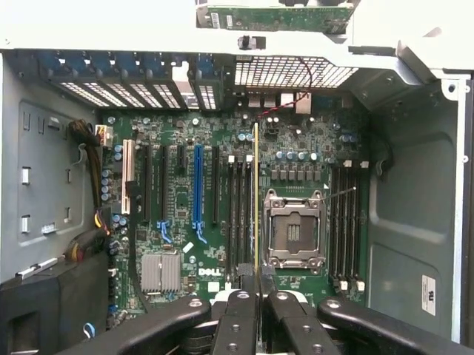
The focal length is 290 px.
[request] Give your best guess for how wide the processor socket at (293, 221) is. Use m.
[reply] Around 0.075 meters across.
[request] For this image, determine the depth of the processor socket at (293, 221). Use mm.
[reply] Maybe 350 millimeters.
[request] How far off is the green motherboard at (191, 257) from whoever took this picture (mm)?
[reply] It's roughly 349 millimeters from the lens.
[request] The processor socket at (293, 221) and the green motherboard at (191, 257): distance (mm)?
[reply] About 130 millimeters.
